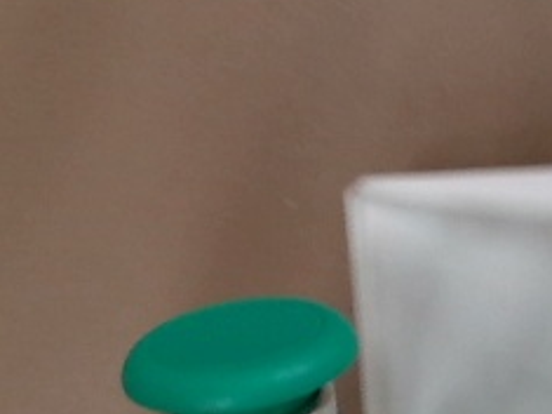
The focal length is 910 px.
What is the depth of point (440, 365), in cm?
27.1
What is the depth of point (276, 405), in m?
0.14
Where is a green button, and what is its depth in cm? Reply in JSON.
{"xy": [233, 368], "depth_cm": 13.8}
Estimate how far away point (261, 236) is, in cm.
35.0
